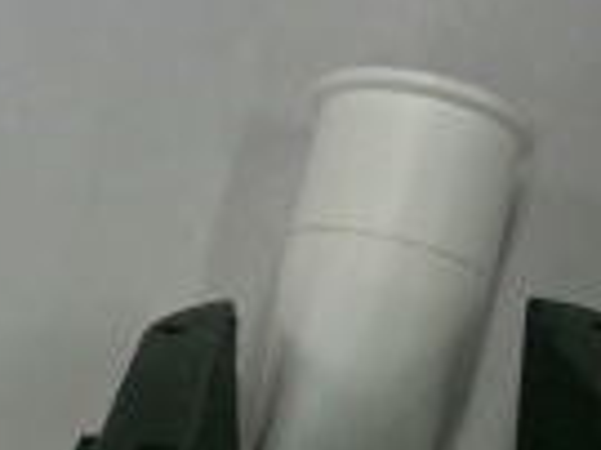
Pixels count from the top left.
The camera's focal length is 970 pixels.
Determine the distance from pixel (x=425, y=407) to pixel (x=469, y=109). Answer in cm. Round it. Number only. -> 3
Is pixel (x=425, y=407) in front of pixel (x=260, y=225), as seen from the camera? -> yes
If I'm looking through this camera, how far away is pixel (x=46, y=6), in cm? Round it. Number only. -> 13
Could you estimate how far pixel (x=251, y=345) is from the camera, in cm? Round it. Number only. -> 12
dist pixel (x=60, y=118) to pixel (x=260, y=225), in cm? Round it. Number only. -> 3
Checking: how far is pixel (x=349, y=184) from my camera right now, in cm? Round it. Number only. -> 11
